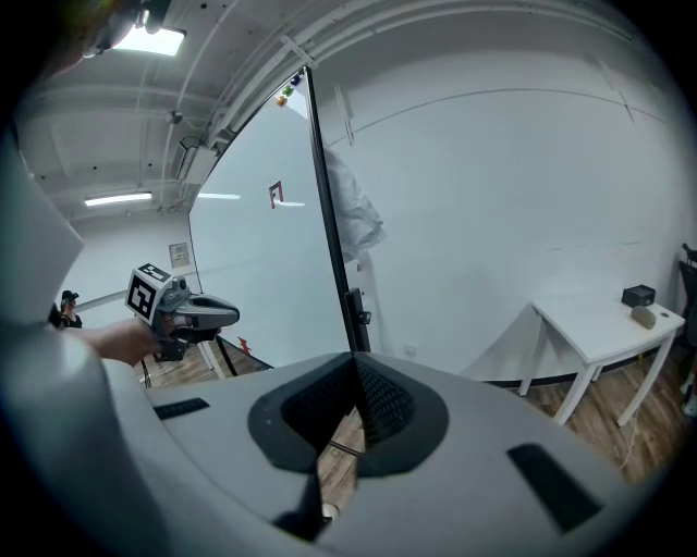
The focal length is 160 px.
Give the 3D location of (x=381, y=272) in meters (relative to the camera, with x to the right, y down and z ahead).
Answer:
(0.222, -0.021, 1.213)

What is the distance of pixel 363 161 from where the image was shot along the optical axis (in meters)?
1.09

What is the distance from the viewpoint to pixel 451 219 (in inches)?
35.87

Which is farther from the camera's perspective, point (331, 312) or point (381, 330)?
point (381, 330)

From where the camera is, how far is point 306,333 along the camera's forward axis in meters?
0.41

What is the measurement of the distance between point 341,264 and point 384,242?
2.965ft

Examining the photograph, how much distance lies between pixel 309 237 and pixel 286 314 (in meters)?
0.23

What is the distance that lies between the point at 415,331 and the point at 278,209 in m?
1.21

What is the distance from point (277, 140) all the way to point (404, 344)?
4.686 ft

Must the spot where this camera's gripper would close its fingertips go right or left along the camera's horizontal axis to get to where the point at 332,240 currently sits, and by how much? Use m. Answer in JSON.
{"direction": "left", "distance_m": 0.030}

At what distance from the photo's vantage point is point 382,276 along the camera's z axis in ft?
3.99

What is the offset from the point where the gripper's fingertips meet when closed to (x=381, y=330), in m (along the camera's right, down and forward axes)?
(0.254, 0.405, 1.209)

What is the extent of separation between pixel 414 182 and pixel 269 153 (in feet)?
3.07

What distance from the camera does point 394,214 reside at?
1.08 metres

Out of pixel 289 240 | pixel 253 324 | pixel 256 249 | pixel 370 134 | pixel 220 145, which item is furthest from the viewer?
pixel 220 145

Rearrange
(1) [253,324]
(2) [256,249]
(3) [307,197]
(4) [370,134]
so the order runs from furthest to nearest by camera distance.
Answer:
1. (4) [370,134]
2. (1) [253,324]
3. (2) [256,249]
4. (3) [307,197]

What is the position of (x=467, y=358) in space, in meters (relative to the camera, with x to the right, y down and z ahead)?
(0.875, 0.631, 1.013)

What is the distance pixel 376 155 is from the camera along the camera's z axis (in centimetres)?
103.7

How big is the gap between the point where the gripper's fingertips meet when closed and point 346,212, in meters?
0.26

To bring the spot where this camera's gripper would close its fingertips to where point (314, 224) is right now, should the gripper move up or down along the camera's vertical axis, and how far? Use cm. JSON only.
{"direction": "up", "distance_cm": 15.6}

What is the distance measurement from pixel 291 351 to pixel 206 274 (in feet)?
2.55

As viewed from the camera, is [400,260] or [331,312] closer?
[331,312]

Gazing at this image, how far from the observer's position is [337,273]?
31.6cm

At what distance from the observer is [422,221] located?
3.288ft

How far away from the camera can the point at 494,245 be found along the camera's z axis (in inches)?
31.92

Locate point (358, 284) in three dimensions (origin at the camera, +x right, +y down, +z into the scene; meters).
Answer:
(0.052, 0.070, 1.248)

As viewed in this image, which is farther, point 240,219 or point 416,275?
point 416,275
